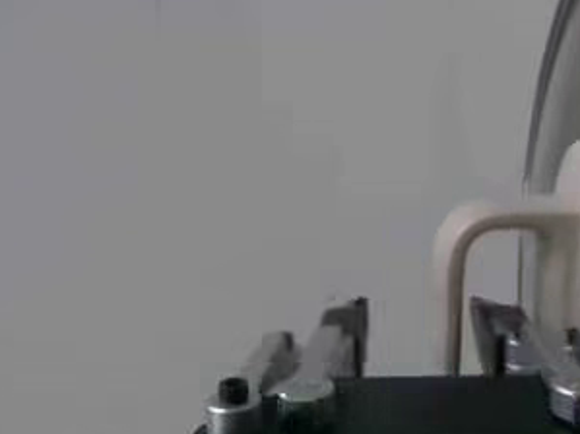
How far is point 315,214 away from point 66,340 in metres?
0.211

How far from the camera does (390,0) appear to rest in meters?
0.464

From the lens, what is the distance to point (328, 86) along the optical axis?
47.9 centimetres

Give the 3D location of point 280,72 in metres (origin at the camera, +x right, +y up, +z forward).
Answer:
(-0.006, 0.109, 0.481)

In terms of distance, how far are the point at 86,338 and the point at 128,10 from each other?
0.249 meters

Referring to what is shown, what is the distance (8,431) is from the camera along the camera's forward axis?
21.10 inches

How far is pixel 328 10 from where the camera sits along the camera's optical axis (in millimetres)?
471

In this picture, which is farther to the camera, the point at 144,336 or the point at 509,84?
the point at 144,336

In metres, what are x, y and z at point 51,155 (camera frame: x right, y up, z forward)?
(-0.176, 0.047, 0.509)

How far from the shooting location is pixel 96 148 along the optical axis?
504 mm

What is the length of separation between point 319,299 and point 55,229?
206mm

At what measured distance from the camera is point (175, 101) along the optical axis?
0.492 metres

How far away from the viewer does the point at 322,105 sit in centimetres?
48.1

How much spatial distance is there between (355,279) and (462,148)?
13.0cm

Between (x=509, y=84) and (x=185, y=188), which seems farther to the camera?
(x=185, y=188)

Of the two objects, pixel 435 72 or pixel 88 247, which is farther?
pixel 88 247

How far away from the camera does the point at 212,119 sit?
49.1 cm

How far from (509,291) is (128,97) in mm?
327

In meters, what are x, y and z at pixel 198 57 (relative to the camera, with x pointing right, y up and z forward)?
(-0.067, 0.120, 0.486)

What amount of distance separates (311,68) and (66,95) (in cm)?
18.4

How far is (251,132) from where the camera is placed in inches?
19.26
